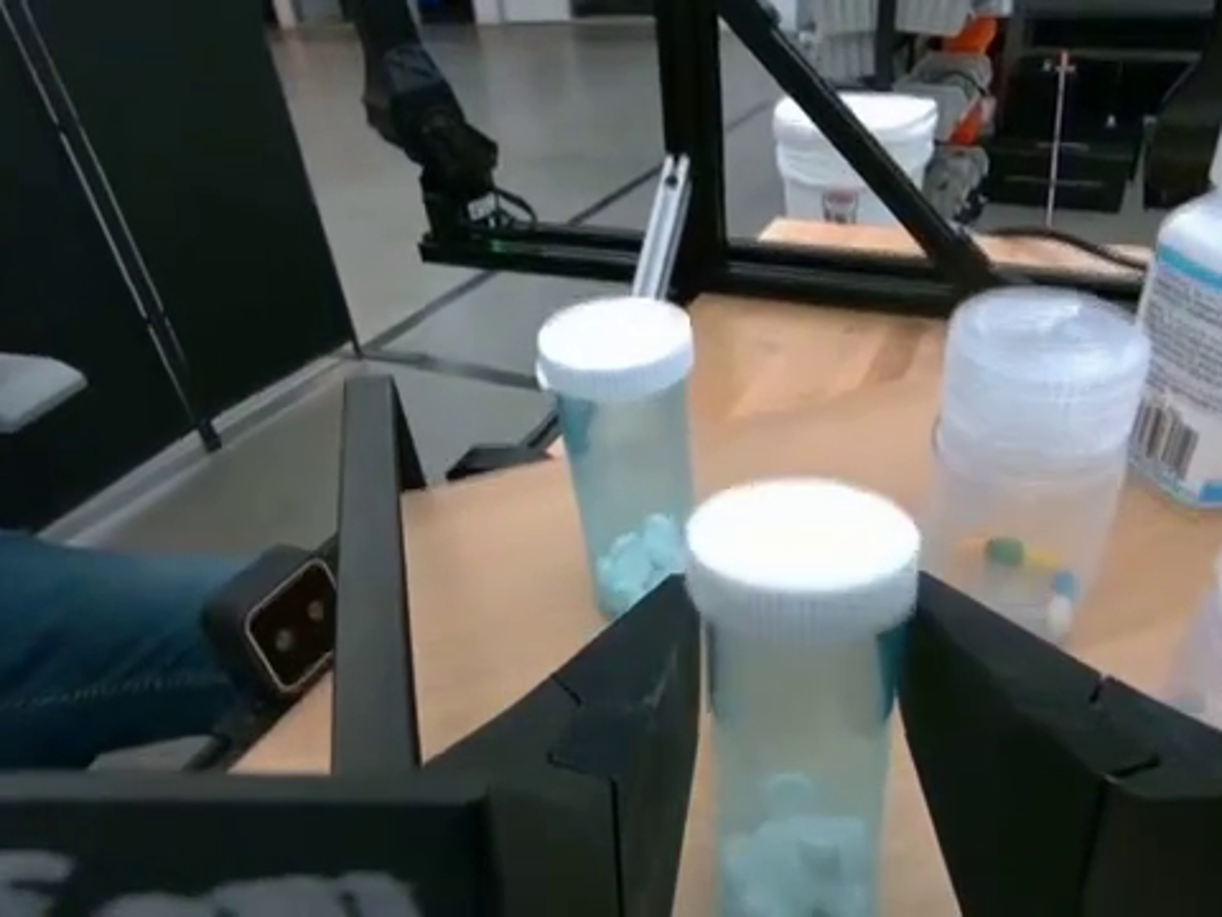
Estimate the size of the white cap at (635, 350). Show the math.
Actual span ~ 2.5 cm
Endpoints: (538, 350), (691, 350)
Span in pixels = 691 - 538 = 153 px
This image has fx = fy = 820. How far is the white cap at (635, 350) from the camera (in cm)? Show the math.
Distance from the camera = focal length * actual span / span in pixels = 820 * 2.5 / 153 = 13.4 cm
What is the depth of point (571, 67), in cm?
512.7
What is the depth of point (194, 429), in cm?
204.2
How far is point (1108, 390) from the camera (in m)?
0.130
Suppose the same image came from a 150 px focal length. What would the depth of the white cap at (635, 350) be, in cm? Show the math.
Distance from the camera = focal length * actual span / span in pixels = 150 * 2.5 / 153 = 2.5 cm
